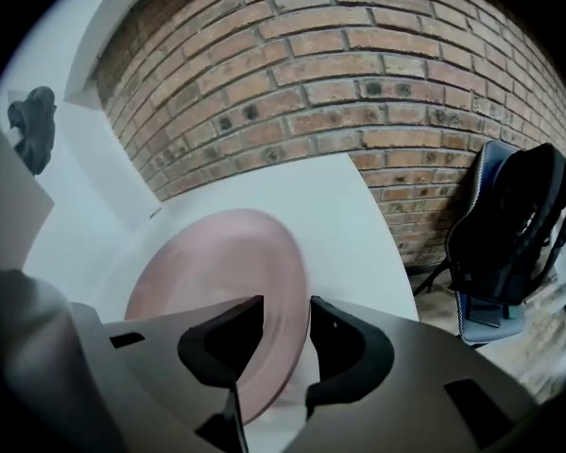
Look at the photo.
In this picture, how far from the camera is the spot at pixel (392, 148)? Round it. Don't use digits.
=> Twenty-nine centimetres
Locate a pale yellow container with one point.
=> Pale yellow container not visible
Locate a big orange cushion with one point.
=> Big orange cushion not found
